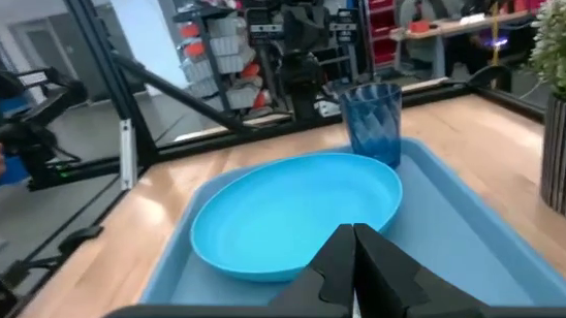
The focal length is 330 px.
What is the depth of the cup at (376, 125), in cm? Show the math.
True size: about 7.1 cm
Edges: (347, 125), (400, 125)
Size in the image = 400 - 347 = 53 px
Depth = focal length * true size / size in the image = 330 * 7.1 / 53 = 44.2 cm
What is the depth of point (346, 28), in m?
0.555
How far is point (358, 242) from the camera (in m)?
0.090
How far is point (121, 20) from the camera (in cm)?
419.3
